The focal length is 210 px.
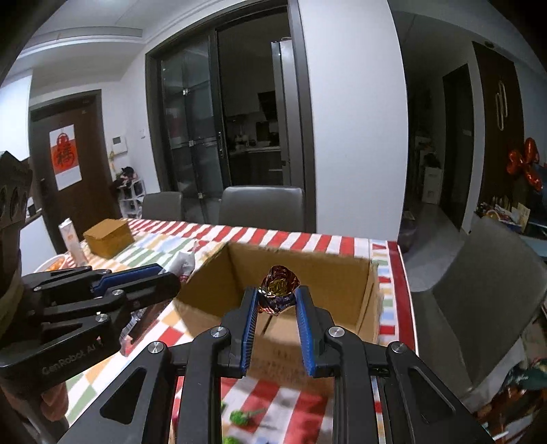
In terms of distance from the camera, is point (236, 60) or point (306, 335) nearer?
point (306, 335)

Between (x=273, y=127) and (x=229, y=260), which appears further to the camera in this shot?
(x=273, y=127)

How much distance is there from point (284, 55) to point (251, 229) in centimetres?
138.3

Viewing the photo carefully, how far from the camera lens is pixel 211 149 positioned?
164.4 cm

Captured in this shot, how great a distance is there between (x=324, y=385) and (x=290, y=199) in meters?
0.663

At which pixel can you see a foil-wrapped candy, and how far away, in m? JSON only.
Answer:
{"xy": [279, 289], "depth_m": 0.117}

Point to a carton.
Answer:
[69, 239]

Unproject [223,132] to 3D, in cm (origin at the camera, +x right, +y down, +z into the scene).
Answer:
(-43.0, -82.8, 151.0)

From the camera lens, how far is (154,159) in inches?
69.41

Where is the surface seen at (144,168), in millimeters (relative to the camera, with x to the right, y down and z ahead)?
(-1439, -724, 1879)

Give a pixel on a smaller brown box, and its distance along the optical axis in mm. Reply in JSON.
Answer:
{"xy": [109, 235], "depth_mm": 613}

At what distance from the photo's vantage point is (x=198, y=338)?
70 millimetres

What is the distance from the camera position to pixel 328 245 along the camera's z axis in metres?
0.595

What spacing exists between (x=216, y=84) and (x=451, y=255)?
8.638 ft

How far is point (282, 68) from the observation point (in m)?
1.233

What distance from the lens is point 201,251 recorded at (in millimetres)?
625

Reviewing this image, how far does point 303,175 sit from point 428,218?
6.714ft

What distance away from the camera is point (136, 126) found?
1.656 m

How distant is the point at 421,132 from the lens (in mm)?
2819
